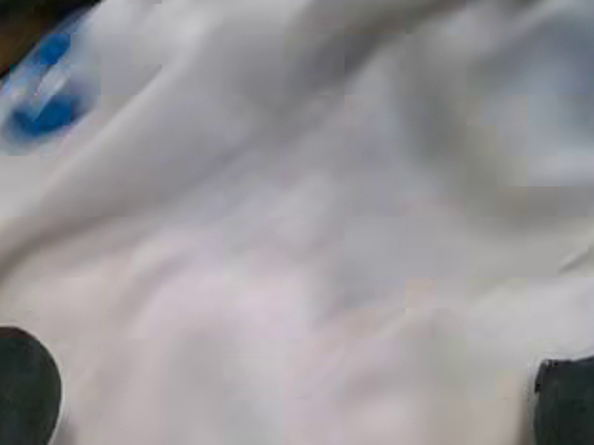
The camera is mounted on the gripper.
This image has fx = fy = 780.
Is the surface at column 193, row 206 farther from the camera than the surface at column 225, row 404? yes
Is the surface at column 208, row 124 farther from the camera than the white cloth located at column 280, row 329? yes
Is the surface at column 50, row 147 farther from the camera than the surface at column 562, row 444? yes
